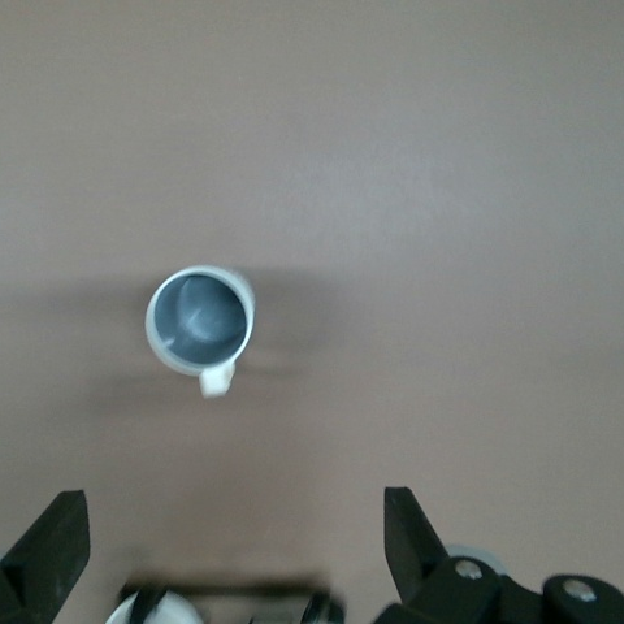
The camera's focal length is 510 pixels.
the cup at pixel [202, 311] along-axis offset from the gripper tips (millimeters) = 324
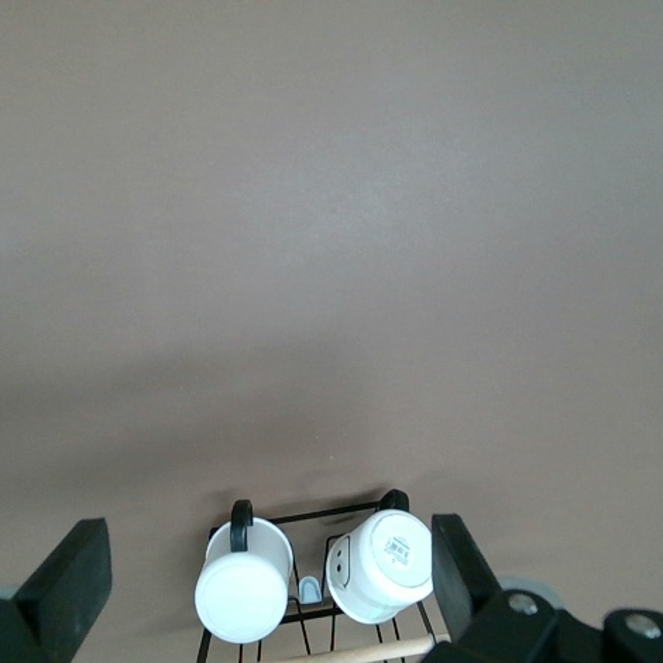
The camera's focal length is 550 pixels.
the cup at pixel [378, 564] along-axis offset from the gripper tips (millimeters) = 327
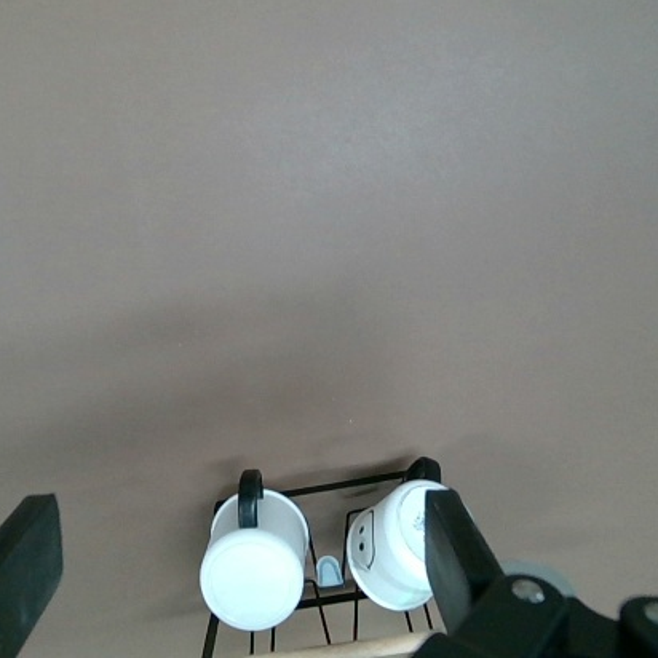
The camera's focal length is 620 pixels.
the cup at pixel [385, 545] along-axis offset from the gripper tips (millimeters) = 334
